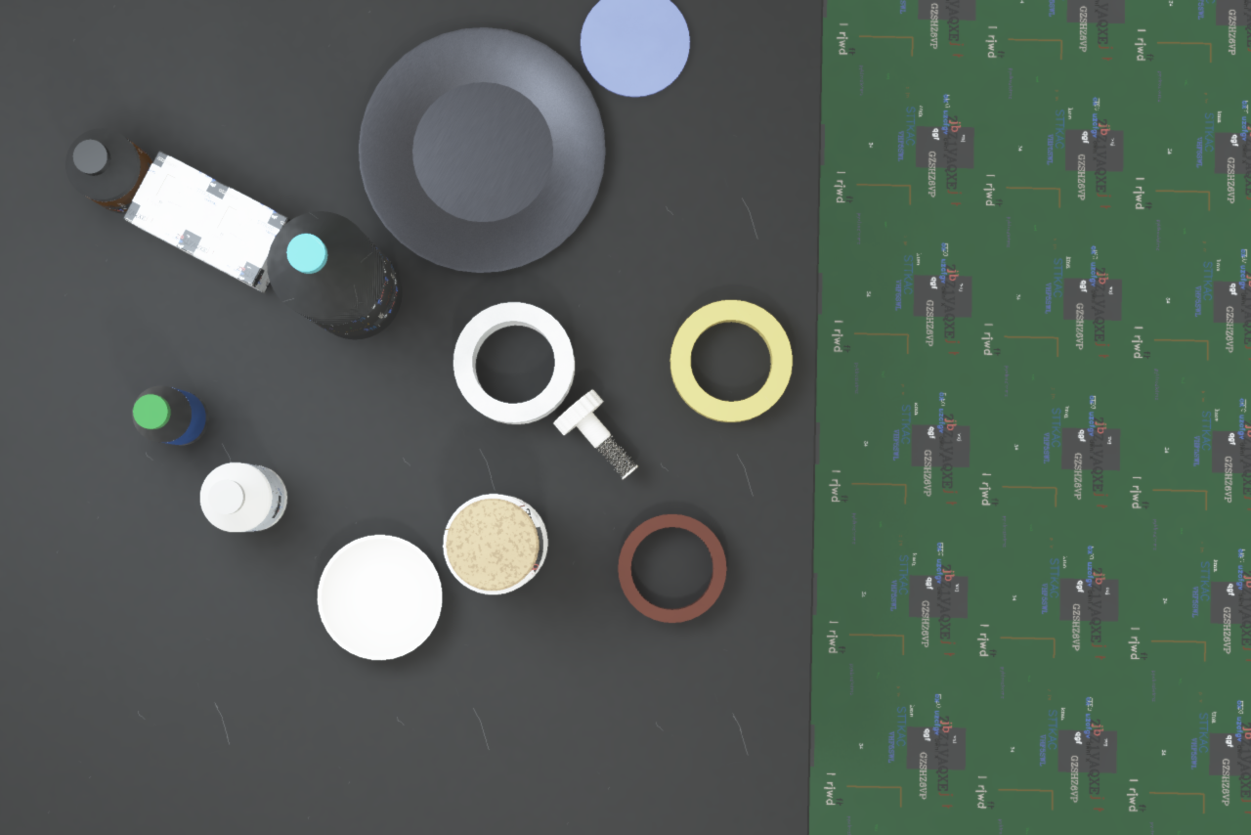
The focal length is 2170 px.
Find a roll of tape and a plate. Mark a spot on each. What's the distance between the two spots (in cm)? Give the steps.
Roll of tape: pixel (751, 320), depth ≈ 200.0 cm
Plate: pixel (482, 150), depth ≈ 202.7 cm
Offset in the image plane ≈ 29.7 cm
Depth offset = 202.7 - 200.0 = 2.7 cm
Straight-line distance = √(offset in the image plane² + depth offset²) = √(29.7² + 2.7²) = 29.8 cm
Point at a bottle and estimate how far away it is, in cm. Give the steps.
Location: (334, 276)
Opposite edges: (299, 312), (371, 240)
Size in the image = √((371 - 299)² + (312 - 240)²) = 102 px
Real size ≈ 8.4 cm
Distance = focal length × real size / size in the image = 2170 × 8.4 / 102 = 178.7 cm
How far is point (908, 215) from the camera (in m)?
2.97
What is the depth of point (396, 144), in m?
2.02
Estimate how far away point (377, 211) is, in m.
2.01
